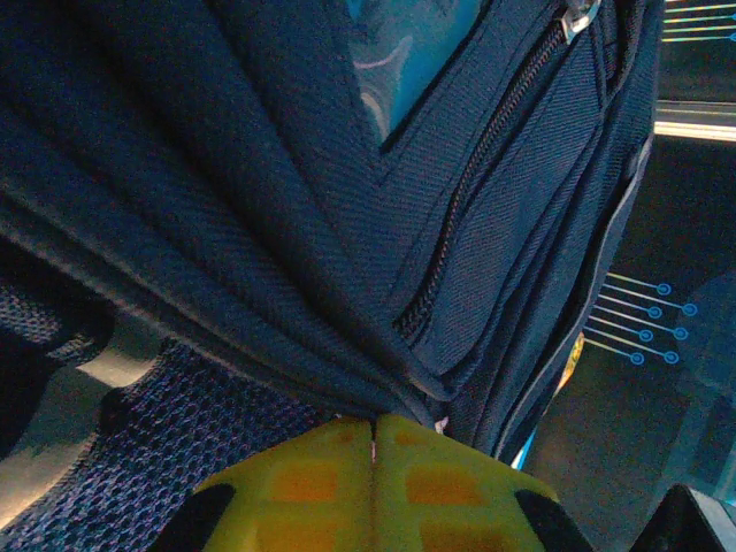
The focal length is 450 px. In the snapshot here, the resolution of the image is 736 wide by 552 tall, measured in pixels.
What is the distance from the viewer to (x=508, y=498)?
0.061m

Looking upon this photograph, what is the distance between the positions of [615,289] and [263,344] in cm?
75.2

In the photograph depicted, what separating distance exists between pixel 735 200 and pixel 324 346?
777mm

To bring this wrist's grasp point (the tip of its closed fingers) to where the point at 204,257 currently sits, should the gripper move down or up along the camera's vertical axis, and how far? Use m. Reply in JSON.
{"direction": "up", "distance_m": 0.037}

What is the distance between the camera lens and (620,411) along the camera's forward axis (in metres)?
0.675

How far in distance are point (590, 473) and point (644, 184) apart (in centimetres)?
46.0

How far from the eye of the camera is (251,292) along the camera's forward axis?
70 millimetres

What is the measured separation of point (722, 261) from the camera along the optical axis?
631 mm

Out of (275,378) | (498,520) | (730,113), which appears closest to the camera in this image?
(498,520)

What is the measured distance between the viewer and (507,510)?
5.8 centimetres

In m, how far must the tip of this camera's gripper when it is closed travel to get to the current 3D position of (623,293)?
0.724

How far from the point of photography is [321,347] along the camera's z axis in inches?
3.20

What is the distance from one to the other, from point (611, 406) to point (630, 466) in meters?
0.087

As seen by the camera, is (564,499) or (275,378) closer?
(275,378)

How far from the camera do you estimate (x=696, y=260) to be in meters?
0.649

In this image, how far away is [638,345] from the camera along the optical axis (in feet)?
2.213

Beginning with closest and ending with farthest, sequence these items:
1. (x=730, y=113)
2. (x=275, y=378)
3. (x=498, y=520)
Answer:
(x=498, y=520)
(x=275, y=378)
(x=730, y=113)

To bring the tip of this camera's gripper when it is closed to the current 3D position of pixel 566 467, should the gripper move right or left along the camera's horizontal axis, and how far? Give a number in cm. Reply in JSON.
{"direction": "right", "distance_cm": 31.4}

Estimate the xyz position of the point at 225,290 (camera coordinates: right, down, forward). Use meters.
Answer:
(-0.022, 0.002, 0.068)

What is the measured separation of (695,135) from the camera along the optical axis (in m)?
0.661

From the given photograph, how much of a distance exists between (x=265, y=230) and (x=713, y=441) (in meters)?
0.763

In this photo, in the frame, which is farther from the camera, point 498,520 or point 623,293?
point 623,293

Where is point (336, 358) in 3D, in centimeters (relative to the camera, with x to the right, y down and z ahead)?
(-0.6, 1.6, 8.4)

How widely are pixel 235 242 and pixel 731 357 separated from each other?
0.760m

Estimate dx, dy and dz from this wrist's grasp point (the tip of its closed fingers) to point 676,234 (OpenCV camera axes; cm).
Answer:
(46.4, -9.7, 57.5)

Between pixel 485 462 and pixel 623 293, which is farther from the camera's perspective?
pixel 623 293

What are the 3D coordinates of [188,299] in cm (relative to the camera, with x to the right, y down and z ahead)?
(-2.6, 0.3, 6.4)
